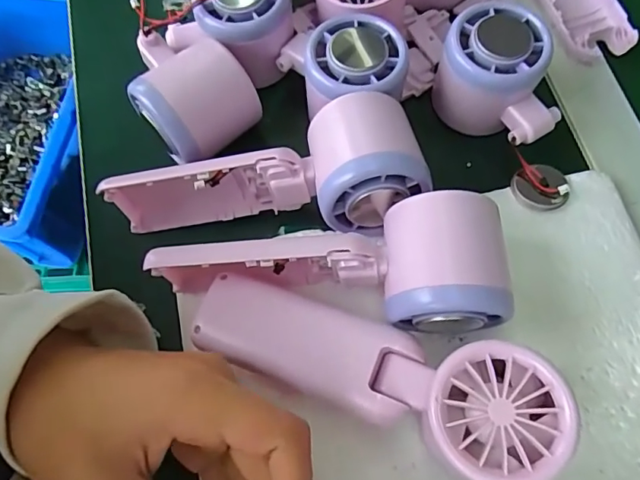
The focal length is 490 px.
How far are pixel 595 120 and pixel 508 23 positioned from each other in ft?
0.30

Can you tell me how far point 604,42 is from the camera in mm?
320

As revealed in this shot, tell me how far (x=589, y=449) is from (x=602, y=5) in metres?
0.28

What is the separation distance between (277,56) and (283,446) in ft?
0.71

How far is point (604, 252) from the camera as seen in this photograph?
26.1cm

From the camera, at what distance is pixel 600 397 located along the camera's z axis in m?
0.24

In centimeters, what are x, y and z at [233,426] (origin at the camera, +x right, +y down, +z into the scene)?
(-3.1, 6.8, 17.9)

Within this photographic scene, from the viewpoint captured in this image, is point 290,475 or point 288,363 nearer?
point 290,475

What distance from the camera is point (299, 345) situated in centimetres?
22.1

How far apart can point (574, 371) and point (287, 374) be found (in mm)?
143

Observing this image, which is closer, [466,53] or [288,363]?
[288,363]

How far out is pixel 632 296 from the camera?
10.00 inches

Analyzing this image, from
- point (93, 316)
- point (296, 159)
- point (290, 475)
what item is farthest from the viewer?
point (296, 159)

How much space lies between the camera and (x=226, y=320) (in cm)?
23.2

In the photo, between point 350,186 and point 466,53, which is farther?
point 466,53

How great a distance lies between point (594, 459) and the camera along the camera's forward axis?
0.23m

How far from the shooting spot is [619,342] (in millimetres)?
247

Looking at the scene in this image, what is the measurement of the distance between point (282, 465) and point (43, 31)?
73.7 cm

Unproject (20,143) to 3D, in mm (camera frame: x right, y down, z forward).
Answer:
(-376, -120, 615)

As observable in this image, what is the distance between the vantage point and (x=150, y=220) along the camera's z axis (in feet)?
0.93

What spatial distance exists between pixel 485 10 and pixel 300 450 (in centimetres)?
24.3

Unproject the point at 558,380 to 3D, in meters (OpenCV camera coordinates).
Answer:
(0.091, 0.054, 0.187)

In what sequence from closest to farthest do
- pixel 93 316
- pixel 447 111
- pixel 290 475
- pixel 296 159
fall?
pixel 290 475
pixel 93 316
pixel 296 159
pixel 447 111
